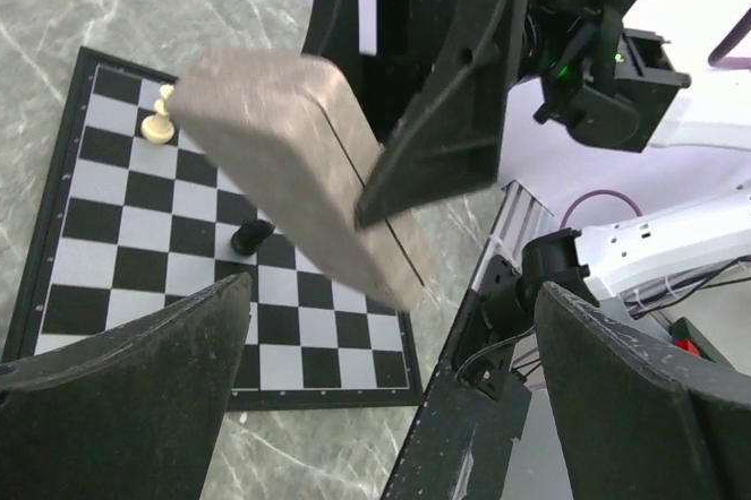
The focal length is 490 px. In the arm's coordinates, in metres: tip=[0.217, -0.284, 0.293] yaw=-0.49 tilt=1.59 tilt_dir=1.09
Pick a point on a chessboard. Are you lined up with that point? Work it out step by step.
Chessboard: pixel (143, 210)
Where the gripper would land if lowered straight down: (166, 479)
Error right in the image ≈ -0.083 m
Error up in the image ≈ 0.178 m
Image right, in the arm's axes = (cos(yaw), sin(yaw)) = (cos(-0.49), sin(-0.49)) = (0.882, -0.471)
Image up, in the arm's axes = (-sin(yaw), cos(yaw)) = (0.471, 0.882)
Move = error right * image right + error up * image up = -0.083 * (0.882, -0.471) + 0.178 * (0.471, 0.882) = (0.011, 0.196) m
New position = tip + move = (0.217, -0.284) + (0.011, 0.196) = (0.228, -0.088) m
Length of the move = sqrt(0.011^2 + 0.196^2) = 0.196 m
Lined up (within 0.02 m)? 0.196 >= 0.02, so no
